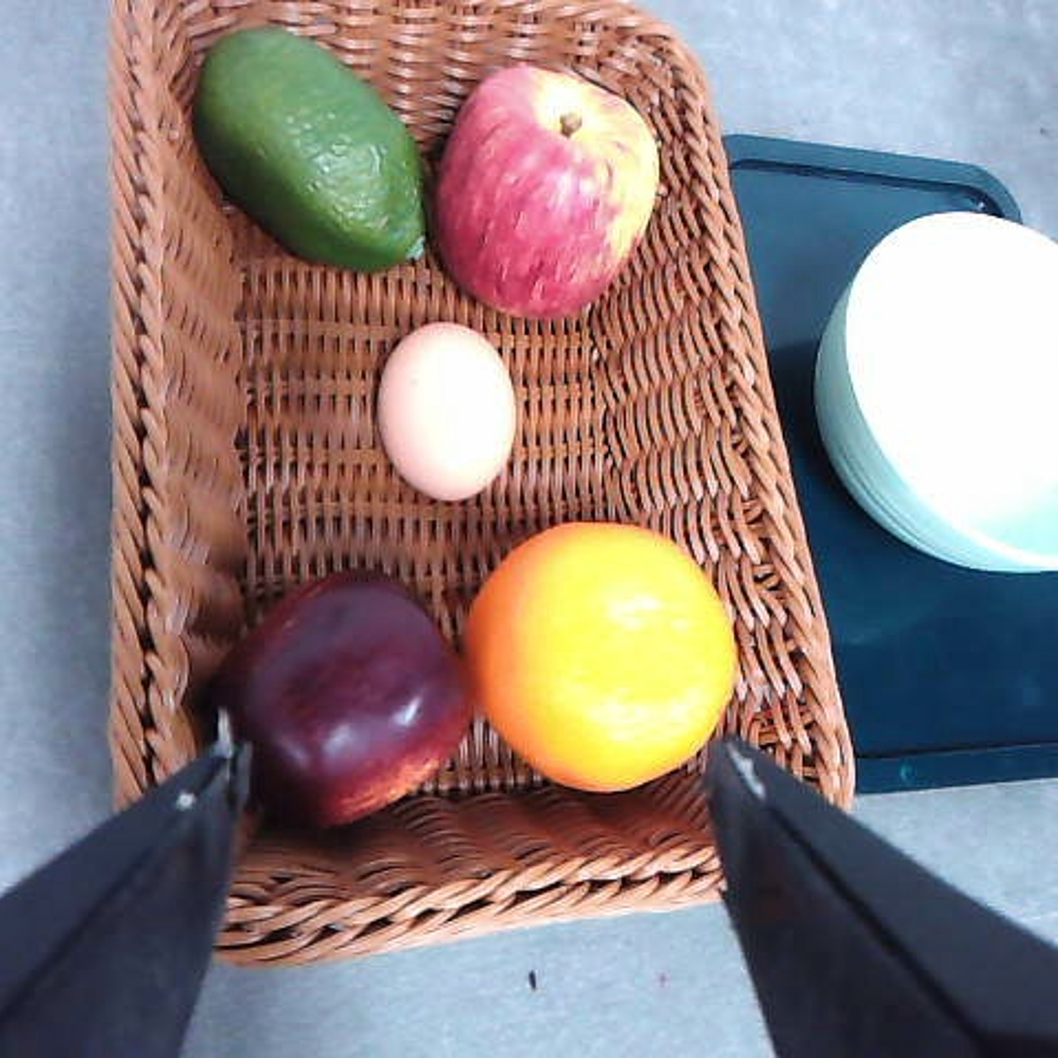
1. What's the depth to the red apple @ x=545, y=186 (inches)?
approximately 12 inches
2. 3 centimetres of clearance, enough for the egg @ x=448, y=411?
no
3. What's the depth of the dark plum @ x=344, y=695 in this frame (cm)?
approximately 24 centimetres
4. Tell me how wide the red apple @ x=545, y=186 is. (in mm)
approximately 69 millimetres
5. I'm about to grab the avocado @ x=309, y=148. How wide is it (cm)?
approximately 6 centimetres
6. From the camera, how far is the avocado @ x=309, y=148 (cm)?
approximately 30 centimetres
